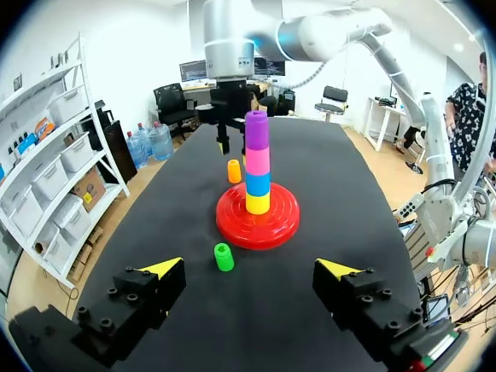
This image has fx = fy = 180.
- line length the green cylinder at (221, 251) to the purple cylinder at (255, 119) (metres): 0.202
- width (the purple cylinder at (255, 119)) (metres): 0.033
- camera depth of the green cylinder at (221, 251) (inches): 10.5
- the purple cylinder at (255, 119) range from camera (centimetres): 23.5
